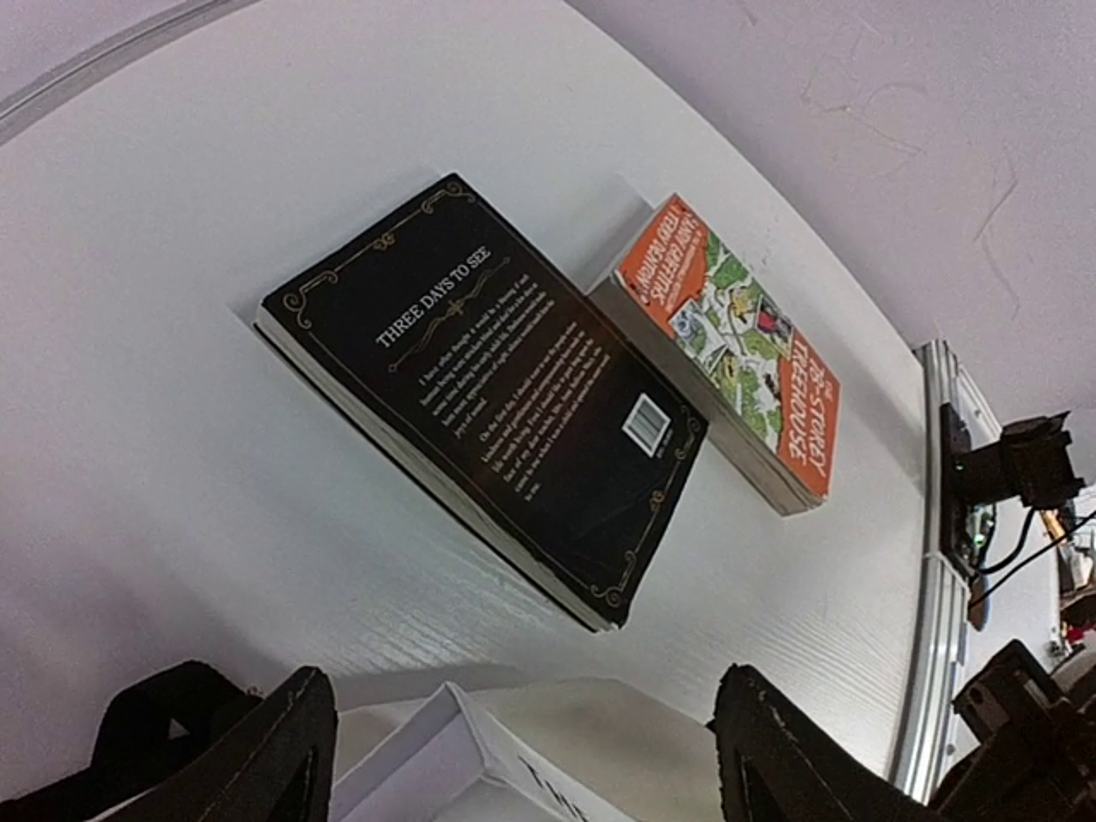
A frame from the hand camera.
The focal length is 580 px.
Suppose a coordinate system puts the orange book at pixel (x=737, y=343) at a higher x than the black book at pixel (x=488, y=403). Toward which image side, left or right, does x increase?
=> Right.
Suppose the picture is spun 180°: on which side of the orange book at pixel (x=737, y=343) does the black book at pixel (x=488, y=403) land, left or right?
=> Right.
